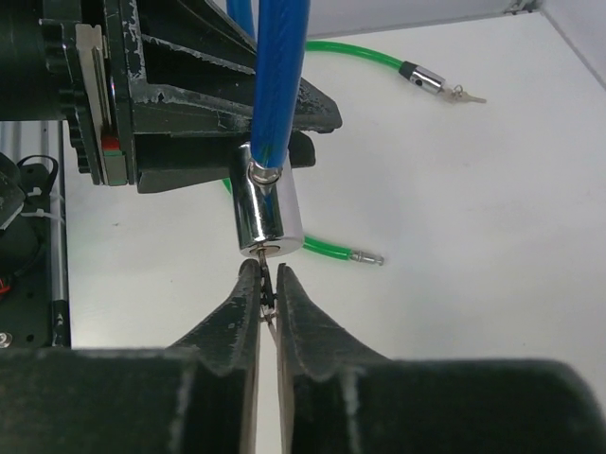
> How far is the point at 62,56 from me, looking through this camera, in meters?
Around 0.113 meters.
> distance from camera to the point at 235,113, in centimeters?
Roughly 13.8 centimeters from the viewpoint.
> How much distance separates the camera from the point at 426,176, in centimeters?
The camera is 47.9 centimeters from the point at 426,176.
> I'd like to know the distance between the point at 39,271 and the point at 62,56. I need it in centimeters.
About 32.2 centimeters apart.
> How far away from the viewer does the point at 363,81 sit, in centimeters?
About 53.8 centimeters.
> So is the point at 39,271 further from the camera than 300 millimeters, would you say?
yep
